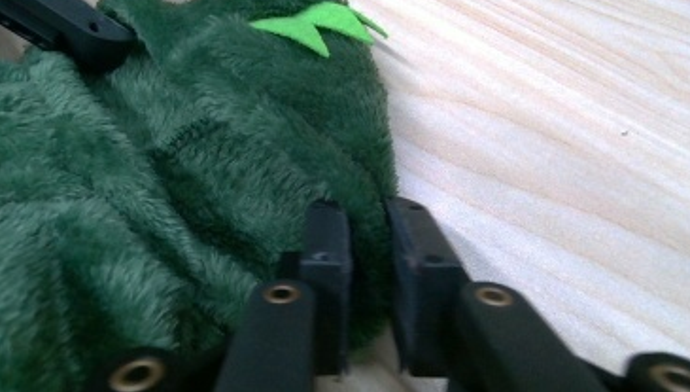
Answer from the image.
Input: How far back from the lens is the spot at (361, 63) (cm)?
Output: ~10.2 cm
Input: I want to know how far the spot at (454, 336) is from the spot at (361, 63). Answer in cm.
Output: ~6.6 cm
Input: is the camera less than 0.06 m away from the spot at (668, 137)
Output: no
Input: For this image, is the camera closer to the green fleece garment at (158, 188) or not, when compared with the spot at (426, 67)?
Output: yes
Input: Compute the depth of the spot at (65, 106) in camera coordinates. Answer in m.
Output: ~0.085 m
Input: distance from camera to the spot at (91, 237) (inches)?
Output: ~2.8 in
